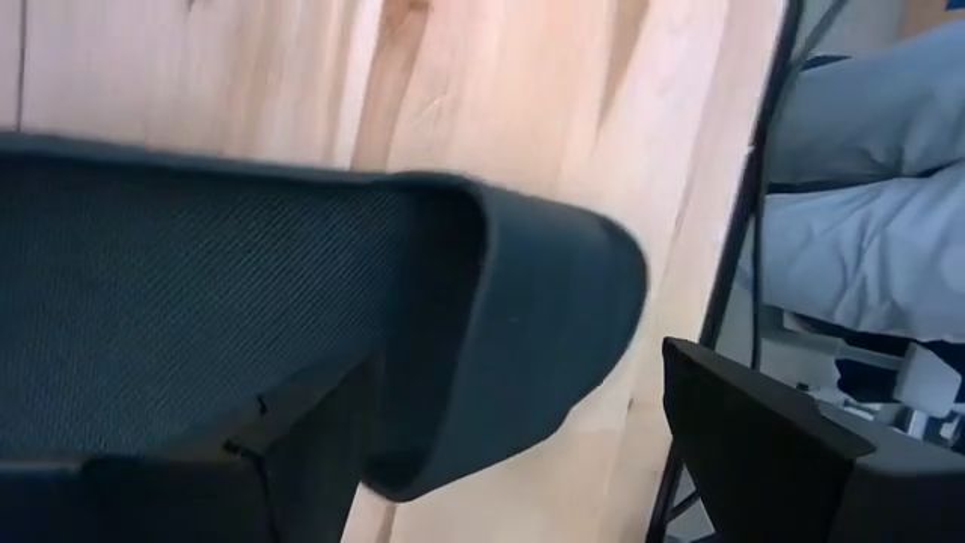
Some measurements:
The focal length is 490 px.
Determine the left-right offset of the textured footbed at (166, 302) from the fingertips. Answer in centimetres. Format: JSON Count right as positive. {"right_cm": -9.2}
Vertical offset of the textured footbed at (166, 302) w.r.t. gripper axis, tool frame. Answer in centimetres. Format: JSON Count down as positive. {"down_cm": -0.7}
Tell me whether the jaws would still fall short of the textured footbed at (166, 302) once pushed 3.3 cm along their axis. Format: JSON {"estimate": false}
